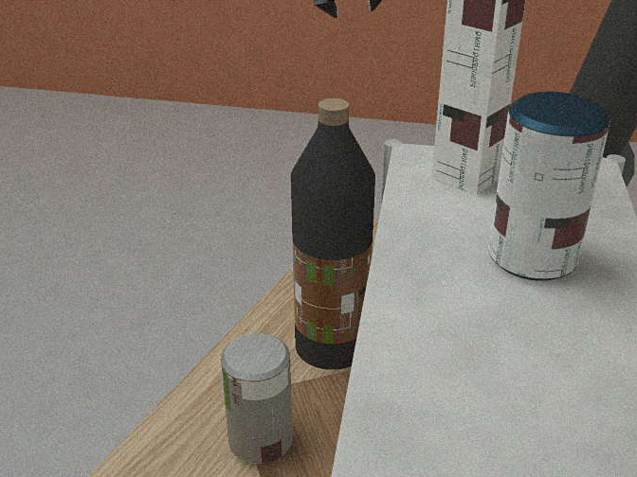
Prompt: Tell me the distance between the can at x=258, y=397 and the bottle at x=331, y=239.
Response: about 178 millimeters

Prompt: Now find how far the point at x=281, y=400 is from the point at x=490, y=295.
Response: about 272 millimeters

Prompt: depth of the can at x=258, y=397
Response: about 710 millimeters

Prompt: closest to cam between the bottle at x=331, y=239 and the point at x=423, y=213?
Response: the point at x=423, y=213

Prompt: Tell me if the point at x=563, y=179 is nearer to the camera than 740 millimeters.
Response: yes

Prompt: Is it the point at x=281, y=400 or the point at x=490, y=295 that's farther from the camera?
Response: the point at x=281, y=400

Prompt: Next, the distance between the point at x=360, y=300 and the point at x=435, y=218.
Response: about 239 millimeters

